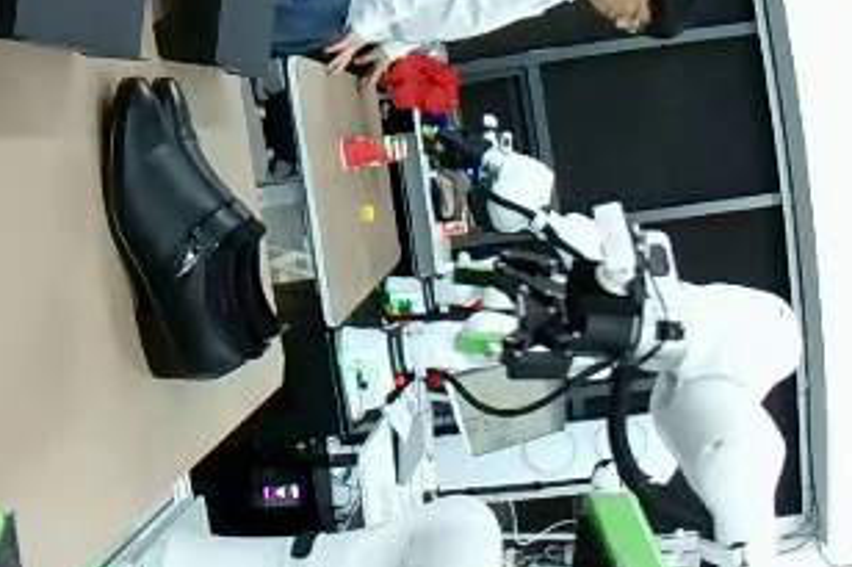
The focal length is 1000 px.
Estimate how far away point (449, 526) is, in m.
1.06
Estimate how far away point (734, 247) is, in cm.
468.3
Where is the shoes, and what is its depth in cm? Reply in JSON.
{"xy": [183, 236], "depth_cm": 83.9}
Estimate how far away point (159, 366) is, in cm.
87.7
